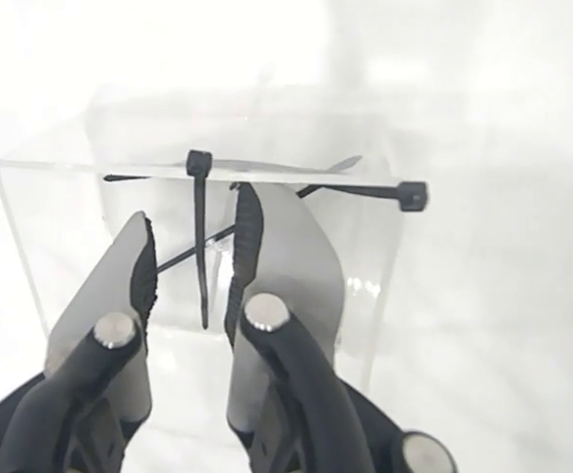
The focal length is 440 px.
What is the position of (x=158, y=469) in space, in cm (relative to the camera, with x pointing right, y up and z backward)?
(-6.8, -11.9, -22.1)

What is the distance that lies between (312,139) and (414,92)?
2.8 centimetres

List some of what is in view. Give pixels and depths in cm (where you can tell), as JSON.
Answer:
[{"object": "crosswise zip tie", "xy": [380, 193]}, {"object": "slanting strip", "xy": [175, 258], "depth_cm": 14.7}, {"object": "upright zip tie", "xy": [200, 219]}, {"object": "clear box", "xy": [56, 219]}]

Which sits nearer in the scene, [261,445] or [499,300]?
[261,445]

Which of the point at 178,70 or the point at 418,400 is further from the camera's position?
the point at 418,400

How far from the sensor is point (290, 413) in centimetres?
7.4

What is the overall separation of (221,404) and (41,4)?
0.534 feet

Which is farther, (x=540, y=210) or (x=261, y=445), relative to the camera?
(x=540, y=210)

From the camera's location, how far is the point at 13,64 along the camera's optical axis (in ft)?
0.39

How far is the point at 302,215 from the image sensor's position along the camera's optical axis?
0.345 ft

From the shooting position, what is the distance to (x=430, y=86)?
111mm

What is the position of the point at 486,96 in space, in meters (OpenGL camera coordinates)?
(0.047, 0.034, -0.111)

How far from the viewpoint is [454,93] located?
4.38 inches

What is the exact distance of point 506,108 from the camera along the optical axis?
11.2 centimetres

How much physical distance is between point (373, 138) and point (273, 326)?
62mm

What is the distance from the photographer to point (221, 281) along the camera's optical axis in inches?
5.98

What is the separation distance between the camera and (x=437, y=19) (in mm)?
102

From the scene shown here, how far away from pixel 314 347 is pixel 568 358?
10.9 centimetres
